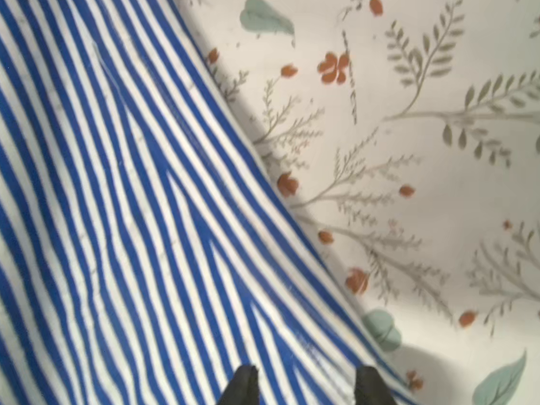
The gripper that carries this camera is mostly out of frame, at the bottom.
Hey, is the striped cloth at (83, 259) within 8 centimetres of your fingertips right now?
no

